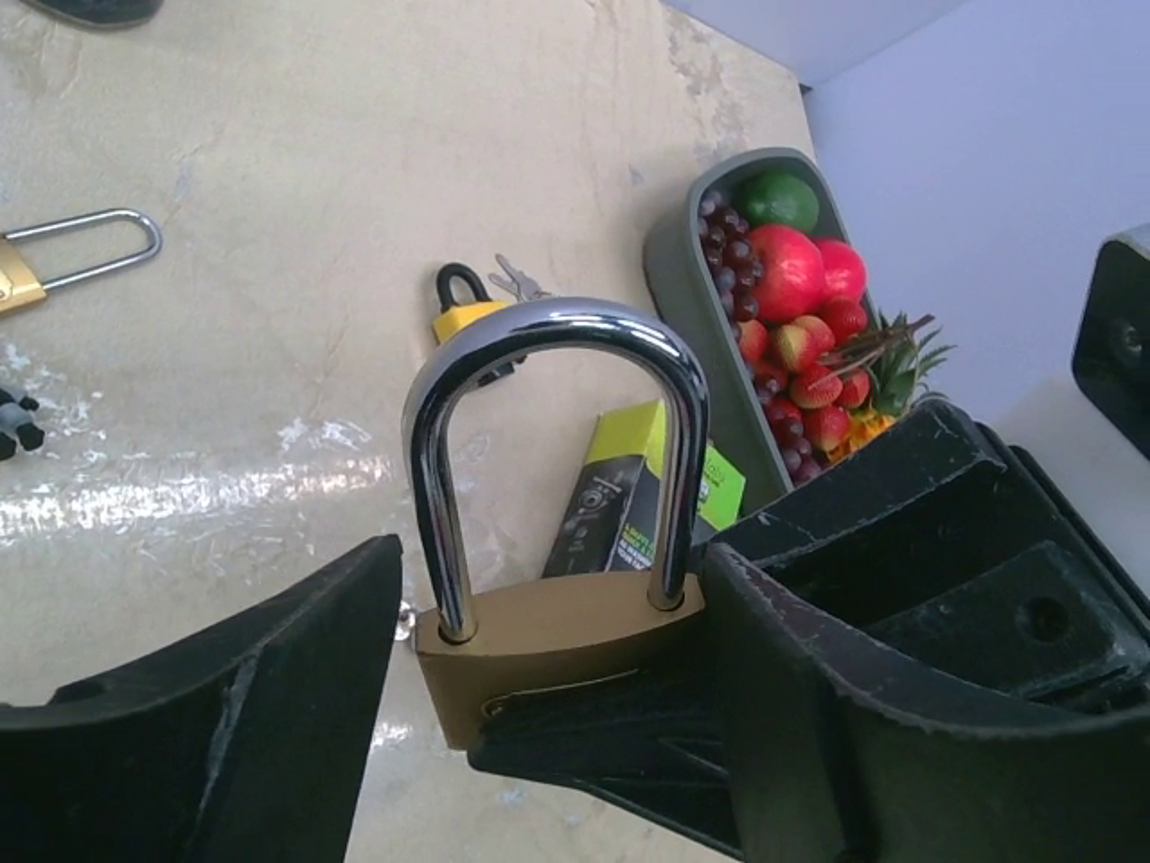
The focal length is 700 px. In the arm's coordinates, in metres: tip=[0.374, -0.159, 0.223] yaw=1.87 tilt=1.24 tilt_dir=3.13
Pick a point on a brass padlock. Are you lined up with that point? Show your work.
Brass padlock: at (539, 639)
Going straight down, the gripper lands at: (547, 552)
Gap right in the image ~ -0.006 m
Gap up in the image ~ -0.017 m
Image right, in the arm's axes = (cos(yaw), sin(yaw)) = (cos(1.87), sin(1.87)) = (-0.295, 0.956)
Image up, in the arm's axes = (-sin(yaw), cos(yaw)) = (-0.956, -0.295)
Move = gap right * image right + gap up * image up = -0.006 * (-0.295, 0.956) + (-0.017) * (-0.956, -0.295) = (0.018, -0.001) m
Goal = tip + move = (0.374, -0.159) + (0.018, -0.001) = (0.392, -0.160) m
Distance to move = sqrt(0.018**2 + (-0.001)**2) = 0.018 m
Lined up (within 0.02 m)? 0.018 < 0.02, so yes
